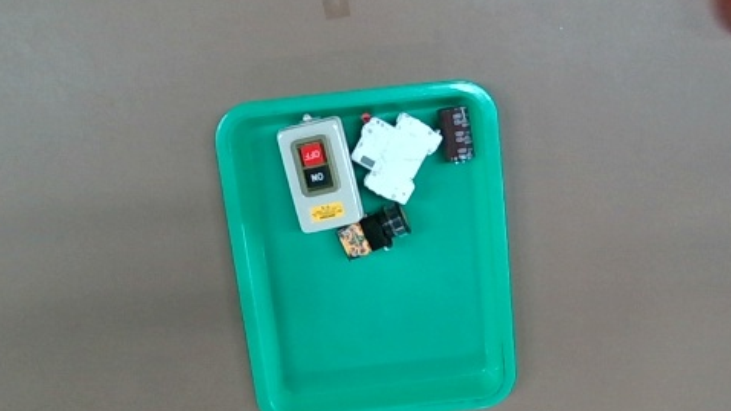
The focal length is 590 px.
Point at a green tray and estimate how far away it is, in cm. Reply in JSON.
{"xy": [357, 321], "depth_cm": 61.3}
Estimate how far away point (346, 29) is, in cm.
55.9
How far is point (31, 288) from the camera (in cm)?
59.7
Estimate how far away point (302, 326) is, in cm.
61.2
